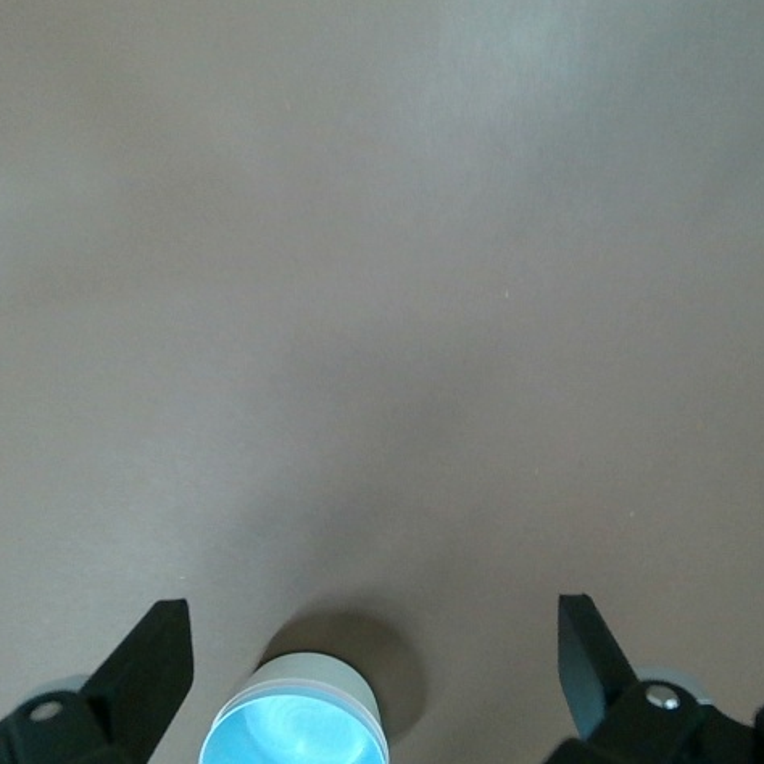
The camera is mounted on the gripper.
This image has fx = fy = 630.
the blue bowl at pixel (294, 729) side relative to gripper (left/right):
left
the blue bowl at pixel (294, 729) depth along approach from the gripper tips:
22 cm
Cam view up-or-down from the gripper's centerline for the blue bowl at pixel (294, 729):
down
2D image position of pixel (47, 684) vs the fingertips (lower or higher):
lower
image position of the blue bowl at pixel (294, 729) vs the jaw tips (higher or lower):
lower
